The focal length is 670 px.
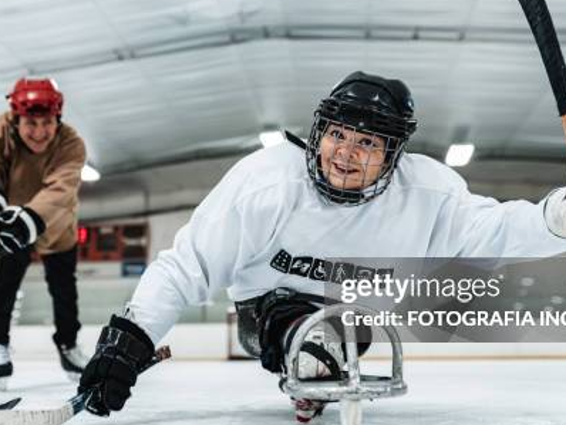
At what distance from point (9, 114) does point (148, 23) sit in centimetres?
381

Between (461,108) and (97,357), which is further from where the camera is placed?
(461,108)

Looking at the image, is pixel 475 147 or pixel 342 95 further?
pixel 475 147

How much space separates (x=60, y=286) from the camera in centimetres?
284

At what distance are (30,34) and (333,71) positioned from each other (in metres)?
3.20

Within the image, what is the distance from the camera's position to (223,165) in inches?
418

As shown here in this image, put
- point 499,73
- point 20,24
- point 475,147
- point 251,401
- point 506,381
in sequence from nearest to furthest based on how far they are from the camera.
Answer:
1. point 251,401
2. point 506,381
3. point 20,24
4. point 499,73
5. point 475,147

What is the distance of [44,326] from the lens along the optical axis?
7258 millimetres

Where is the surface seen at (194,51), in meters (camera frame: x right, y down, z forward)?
(-0.91, -1.65, 6.82)

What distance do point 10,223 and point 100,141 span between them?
7.14m

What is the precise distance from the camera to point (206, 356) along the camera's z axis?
7.46 m

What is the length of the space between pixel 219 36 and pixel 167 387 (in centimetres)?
441

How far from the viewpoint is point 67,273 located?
285cm

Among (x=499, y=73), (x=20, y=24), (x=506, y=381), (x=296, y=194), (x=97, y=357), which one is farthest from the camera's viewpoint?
(x=499, y=73)

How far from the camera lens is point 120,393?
1299 mm

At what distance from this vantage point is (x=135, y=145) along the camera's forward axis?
9343 mm

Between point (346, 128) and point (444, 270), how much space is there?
1.85 feet

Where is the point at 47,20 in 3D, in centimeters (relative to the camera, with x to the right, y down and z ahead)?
(-209, -170, 581)

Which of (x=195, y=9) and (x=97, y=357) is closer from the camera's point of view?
(x=97, y=357)

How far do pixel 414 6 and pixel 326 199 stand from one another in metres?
4.80

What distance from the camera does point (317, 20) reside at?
6.28 meters

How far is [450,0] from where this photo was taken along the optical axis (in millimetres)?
5767

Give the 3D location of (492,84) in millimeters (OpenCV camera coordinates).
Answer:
(2326, -1426, 7579)
